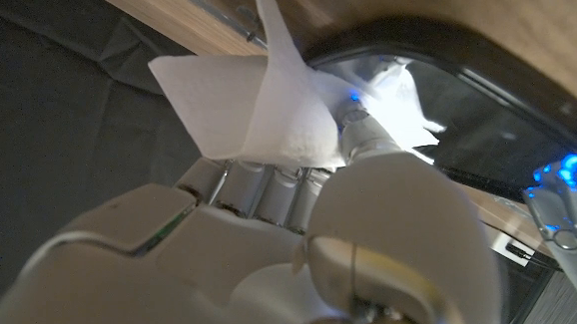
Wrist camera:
Determine whether the spot at pixel (228, 139) or the spot at pixel (508, 282) is closer to the camera.
=> the spot at pixel (228, 139)
Determine whether the spot at pixel (170, 224) or the spot at pixel (37, 144) is closer to the camera.
=> the spot at pixel (170, 224)
I'd like the distance from the camera to the spot at pixel (50, 9). [cm]
=> roughly 34.6 cm
Determine whether the spot at pixel (84, 86) is positioned at a distance of less than 10 cm from the camera.
=> no
The spot at pixel (161, 120) is less than 20 cm from camera, true?
=> no
What's the spatial distance between the spot at pixel (228, 139) and the spot at pixel (170, 224), in cm?
=> roughly 4.8 cm
Please compute the straight-line distance between the spot at pixel (161, 120) and the spot at pixel (84, 86). [cm]
=> roughly 13.0 cm
